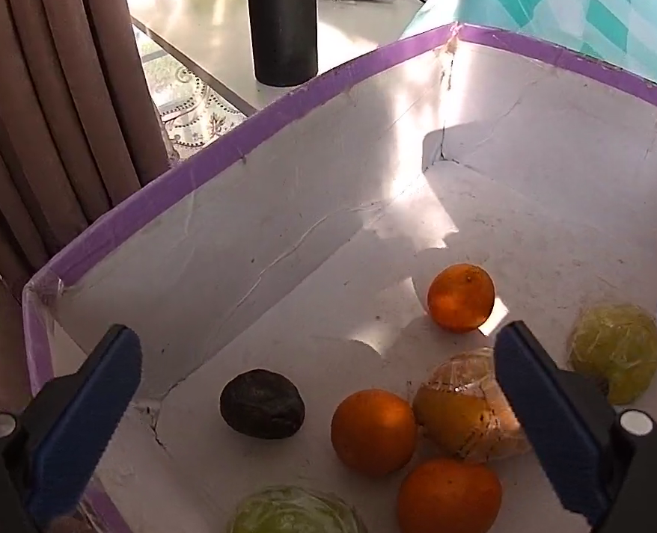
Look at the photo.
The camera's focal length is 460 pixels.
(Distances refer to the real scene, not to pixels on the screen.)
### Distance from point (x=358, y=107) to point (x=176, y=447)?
It's about 21.1 cm.

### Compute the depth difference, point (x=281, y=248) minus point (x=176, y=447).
It's 4.4 cm farther away.

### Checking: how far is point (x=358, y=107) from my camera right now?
The depth is 25.2 cm.

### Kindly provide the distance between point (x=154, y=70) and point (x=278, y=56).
85.8 cm or so.

